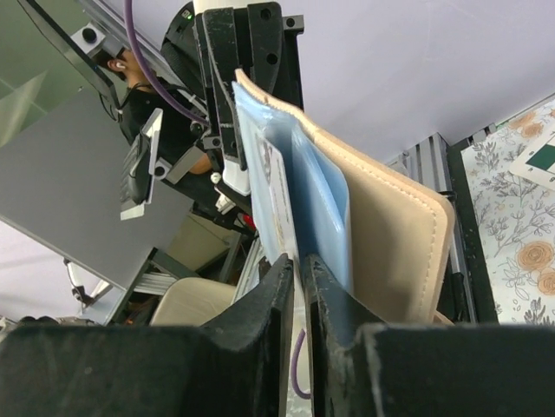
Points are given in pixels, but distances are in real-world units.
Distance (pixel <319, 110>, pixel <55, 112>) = 2.16 meters
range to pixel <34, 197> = 2.05 meters
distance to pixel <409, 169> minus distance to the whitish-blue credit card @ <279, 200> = 0.55 meters
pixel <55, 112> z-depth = 2.33 meters
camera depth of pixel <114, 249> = 2.20 meters
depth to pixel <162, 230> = 2.42 meters
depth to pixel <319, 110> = 0.74 meters
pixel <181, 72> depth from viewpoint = 0.36 meters
